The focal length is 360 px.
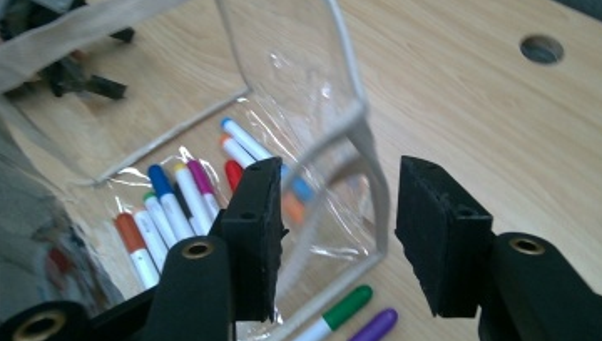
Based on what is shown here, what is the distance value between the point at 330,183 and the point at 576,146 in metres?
0.323

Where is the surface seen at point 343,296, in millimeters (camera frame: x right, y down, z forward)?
(37, 110, 318)

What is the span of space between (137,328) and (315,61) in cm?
41.5

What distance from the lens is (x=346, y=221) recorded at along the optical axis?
1.149 ft

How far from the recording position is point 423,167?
94 millimetres

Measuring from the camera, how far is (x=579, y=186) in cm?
34.4

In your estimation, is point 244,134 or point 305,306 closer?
point 305,306

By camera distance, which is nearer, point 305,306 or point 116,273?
point 305,306

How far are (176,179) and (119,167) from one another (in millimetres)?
66

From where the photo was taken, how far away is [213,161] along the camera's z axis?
0.393 metres

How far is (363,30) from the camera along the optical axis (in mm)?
460

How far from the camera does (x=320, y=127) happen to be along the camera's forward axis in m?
0.400

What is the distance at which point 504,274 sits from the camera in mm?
64

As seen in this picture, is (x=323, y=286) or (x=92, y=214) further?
(x=92, y=214)

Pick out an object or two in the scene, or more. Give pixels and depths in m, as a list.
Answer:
- green marker (333, 315): 0.300 m
- purple marker (370, 333): 0.293 m

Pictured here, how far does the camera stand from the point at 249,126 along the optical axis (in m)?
0.409

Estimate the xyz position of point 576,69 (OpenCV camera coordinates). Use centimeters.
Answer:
(31.8, -11.7, 40.6)

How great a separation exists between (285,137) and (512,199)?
0.776 feet
